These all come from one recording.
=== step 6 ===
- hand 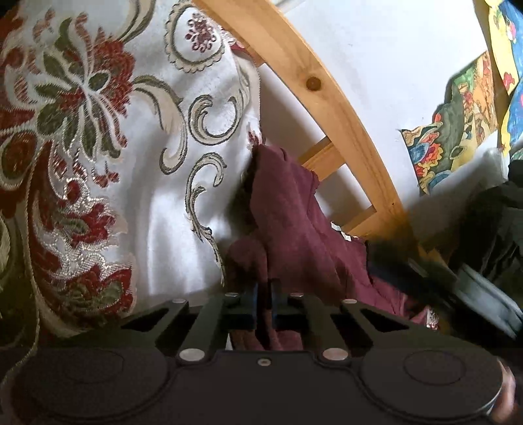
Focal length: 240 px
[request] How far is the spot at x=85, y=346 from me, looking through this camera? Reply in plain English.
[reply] I'd estimate 52 millimeters.
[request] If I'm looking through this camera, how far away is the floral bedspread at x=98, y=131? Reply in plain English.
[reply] Approximately 78 millimeters.
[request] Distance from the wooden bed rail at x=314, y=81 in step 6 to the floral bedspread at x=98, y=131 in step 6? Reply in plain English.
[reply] 259 millimeters
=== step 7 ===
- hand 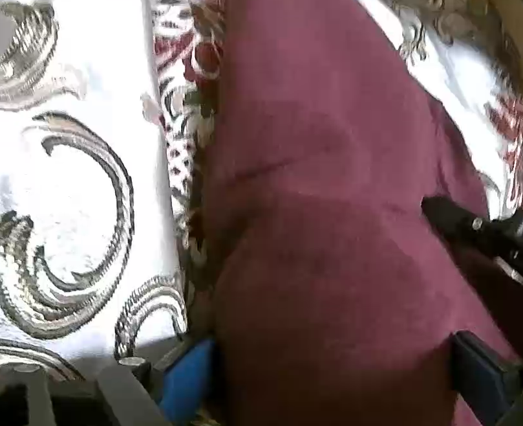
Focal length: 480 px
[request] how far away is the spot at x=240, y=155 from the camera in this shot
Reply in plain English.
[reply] Roughly 174 millimeters from the viewpoint.
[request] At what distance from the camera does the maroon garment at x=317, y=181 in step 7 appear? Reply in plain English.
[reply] It's 167 millimeters away.
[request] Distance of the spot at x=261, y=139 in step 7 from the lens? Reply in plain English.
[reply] 173 millimeters, roughly.
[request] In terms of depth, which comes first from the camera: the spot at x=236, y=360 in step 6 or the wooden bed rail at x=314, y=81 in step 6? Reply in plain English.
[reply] The spot at x=236, y=360 in step 6.
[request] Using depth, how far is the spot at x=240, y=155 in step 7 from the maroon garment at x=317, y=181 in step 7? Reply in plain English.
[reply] Somewhere around 29 millimeters.
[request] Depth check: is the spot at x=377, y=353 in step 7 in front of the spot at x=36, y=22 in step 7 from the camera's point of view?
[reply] Yes.
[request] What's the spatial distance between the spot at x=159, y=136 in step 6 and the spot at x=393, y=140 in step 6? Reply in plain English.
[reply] The distance is about 439 millimeters.
